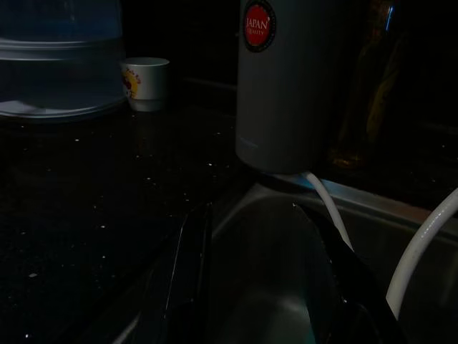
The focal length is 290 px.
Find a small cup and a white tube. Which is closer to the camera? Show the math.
Small cup: at (145, 78), depth: about 47.6 cm
White tube: at (447, 208), depth: about 20.9 cm
Depths: 20.9 < 47.6
Closer to the camera: white tube
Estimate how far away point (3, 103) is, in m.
0.45
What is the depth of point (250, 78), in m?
0.31
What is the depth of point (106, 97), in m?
0.49
